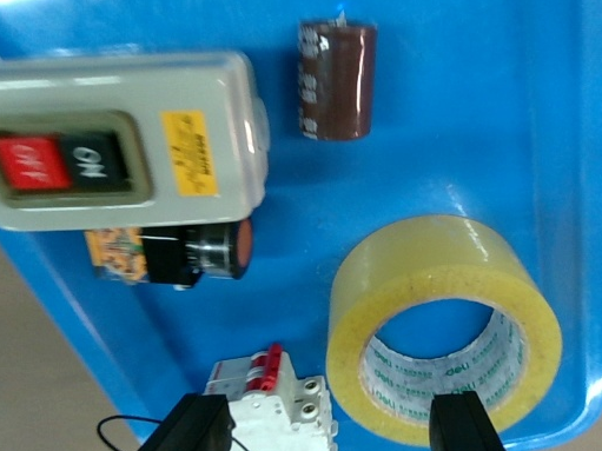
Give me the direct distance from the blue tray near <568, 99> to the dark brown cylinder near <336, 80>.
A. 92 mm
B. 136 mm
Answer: A
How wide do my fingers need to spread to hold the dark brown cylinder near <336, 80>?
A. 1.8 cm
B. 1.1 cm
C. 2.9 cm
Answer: C
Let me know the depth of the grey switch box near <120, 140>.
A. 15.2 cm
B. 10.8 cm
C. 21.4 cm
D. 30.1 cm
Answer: A
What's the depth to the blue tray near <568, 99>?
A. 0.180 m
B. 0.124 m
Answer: A
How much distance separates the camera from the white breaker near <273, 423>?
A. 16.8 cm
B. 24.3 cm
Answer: B
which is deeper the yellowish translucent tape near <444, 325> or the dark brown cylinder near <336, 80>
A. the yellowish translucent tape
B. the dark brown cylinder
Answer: A
